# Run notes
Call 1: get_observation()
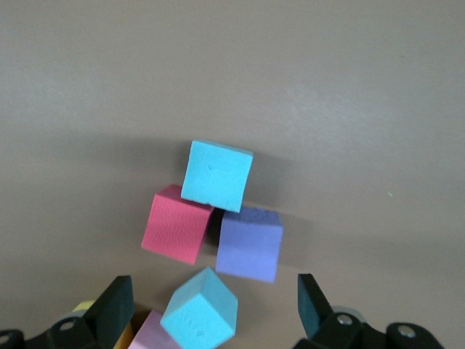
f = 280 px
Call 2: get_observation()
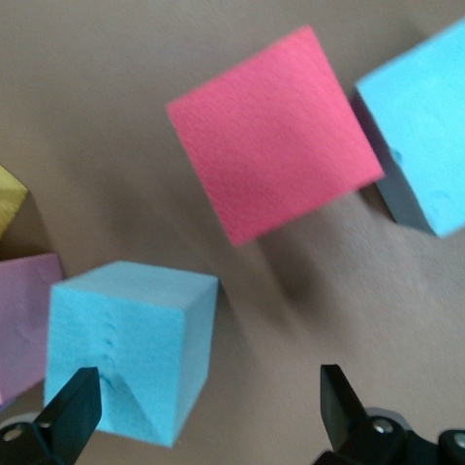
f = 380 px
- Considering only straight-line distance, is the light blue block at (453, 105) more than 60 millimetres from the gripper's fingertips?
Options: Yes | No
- Yes
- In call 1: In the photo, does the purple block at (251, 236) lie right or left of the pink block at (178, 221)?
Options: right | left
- right
